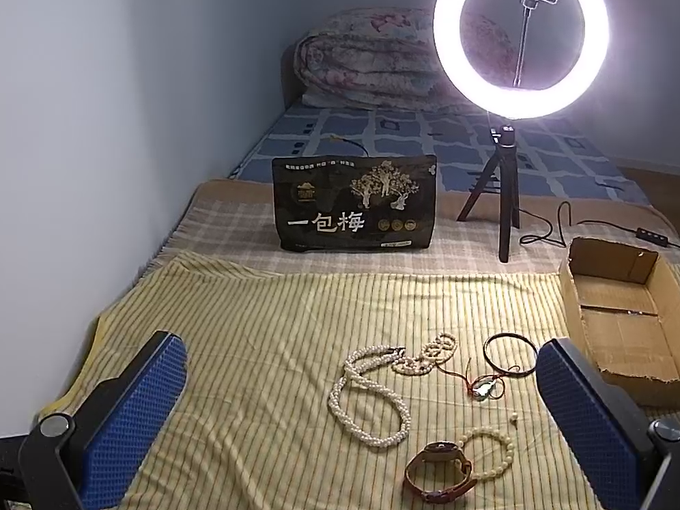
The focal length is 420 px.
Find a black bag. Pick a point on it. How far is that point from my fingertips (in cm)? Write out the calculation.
Where the fingertips would meet: pixel (355, 327), depth ≈ 13.1 cm
Black bag: pixel (330, 201), depth ≈ 61.7 cm
Forward = object depth - fingertip depth = 61.7 - 13.1 = 48.6 cm
Right of the fingertips ≈ -3.7 cm
Down from the fingertips ≈ -5.8 cm
Distance = √(forward² + right² + down²) = √(48.6² + (-3.7)² + (-5.8)²) = 49.1 cm
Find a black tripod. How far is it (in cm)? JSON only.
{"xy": [505, 158], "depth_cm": 61.7}
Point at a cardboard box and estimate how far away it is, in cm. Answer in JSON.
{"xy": [627, 309], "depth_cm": 50.9}
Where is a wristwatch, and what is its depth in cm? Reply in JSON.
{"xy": [441, 450], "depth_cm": 34.1}
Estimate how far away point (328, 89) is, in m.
1.330
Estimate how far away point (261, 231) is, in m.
0.690
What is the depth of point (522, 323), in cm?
50.8
